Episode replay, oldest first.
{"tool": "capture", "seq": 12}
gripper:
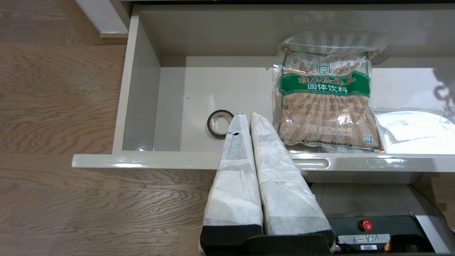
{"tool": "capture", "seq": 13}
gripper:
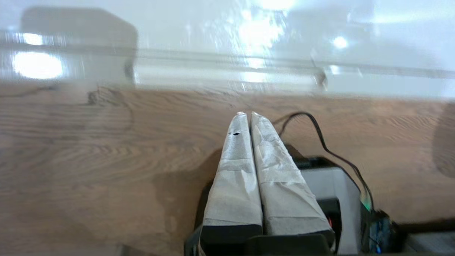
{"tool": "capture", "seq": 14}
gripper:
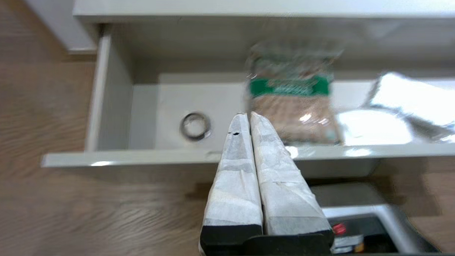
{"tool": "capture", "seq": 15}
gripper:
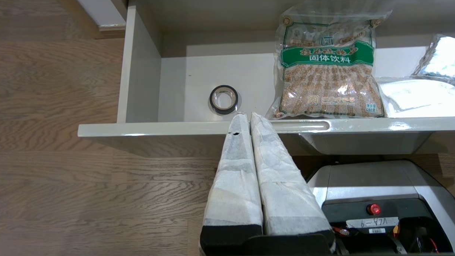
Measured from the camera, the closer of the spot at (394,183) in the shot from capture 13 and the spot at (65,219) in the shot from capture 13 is the spot at (65,219) in the shot from capture 13.
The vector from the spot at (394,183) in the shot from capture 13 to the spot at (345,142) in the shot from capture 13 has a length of thirteen inches.
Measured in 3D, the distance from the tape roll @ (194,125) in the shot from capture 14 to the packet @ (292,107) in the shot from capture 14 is nine inches.
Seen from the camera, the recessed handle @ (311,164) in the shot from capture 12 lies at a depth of thirteen inches.
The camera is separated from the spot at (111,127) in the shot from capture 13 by twenty-nine inches.
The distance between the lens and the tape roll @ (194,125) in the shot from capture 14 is twenty-two inches.
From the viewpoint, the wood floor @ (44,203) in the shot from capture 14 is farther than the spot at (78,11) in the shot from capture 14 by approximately eighteen inches.
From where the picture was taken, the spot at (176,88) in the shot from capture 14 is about twenty-four inches away.
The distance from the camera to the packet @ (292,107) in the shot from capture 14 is twenty-one inches.
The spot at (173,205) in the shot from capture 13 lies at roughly thirty-three inches from the camera.
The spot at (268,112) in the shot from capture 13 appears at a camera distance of thirty-two inches.
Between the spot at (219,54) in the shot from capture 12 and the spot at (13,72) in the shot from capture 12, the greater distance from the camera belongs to the spot at (13,72) in the shot from capture 12.
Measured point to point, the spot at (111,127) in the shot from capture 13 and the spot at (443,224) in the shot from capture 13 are fifty-nine inches apart.
